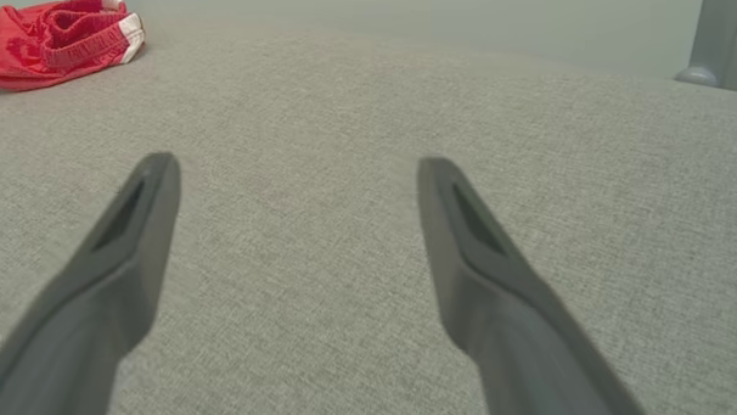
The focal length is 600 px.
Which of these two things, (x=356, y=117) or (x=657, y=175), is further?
(x=356, y=117)

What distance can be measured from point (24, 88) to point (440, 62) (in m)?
0.33

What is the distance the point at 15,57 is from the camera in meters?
0.44

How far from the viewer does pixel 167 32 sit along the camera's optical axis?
531 mm

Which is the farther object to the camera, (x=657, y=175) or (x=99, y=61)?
(x=99, y=61)

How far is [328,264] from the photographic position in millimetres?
272

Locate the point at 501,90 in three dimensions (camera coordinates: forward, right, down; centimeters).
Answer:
(38.7, 8.3, -7.4)

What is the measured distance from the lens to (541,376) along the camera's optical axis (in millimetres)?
76

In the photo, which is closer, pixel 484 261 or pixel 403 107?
pixel 484 261

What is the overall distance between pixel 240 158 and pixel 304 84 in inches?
3.65

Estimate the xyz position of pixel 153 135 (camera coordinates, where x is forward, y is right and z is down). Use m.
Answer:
(0.369, -0.137, -0.045)

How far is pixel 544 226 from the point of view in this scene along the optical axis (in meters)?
0.28

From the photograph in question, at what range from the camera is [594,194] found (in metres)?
0.30

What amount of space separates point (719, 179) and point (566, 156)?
0.215 ft

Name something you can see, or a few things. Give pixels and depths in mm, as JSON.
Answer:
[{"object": "garment", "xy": [27, 49], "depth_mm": 452}]

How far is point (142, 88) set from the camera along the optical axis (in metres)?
0.43

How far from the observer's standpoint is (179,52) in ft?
1.58

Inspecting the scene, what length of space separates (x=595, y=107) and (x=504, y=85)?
57 mm
